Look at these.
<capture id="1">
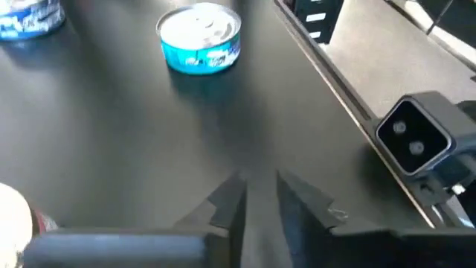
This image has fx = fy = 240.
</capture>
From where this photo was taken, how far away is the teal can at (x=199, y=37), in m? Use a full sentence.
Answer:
The teal can at (x=199, y=37) appears at a camera distance of 0.23 m.
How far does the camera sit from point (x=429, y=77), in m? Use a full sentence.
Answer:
The image puts point (x=429, y=77) at a depth of 1.59 m.
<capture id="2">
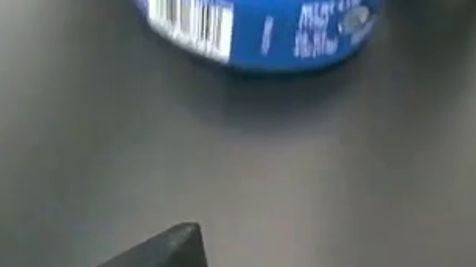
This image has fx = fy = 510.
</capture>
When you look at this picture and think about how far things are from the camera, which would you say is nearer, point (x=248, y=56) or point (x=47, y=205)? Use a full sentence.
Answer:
Comparing point (x=248, y=56) and point (x=47, y=205), the smaller distance from the camera belongs to point (x=47, y=205).
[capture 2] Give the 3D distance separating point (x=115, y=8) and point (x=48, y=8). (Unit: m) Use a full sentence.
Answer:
As the crow flies, point (x=115, y=8) to point (x=48, y=8) is 0.02 m.
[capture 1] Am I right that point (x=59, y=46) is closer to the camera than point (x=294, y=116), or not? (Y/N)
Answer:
N
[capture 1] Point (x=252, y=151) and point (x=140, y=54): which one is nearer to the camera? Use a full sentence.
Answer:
Of the two, point (x=252, y=151) and point (x=140, y=54), the one nearest the camera is point (x=252, y=151).
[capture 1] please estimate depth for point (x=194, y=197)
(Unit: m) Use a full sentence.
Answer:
Measured from the camera, point (x=194, y=197) is 0.17 m away.
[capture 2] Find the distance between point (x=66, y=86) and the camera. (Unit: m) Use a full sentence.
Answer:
The image puts point (x=66, y=86) at a depth of 0.13 m.
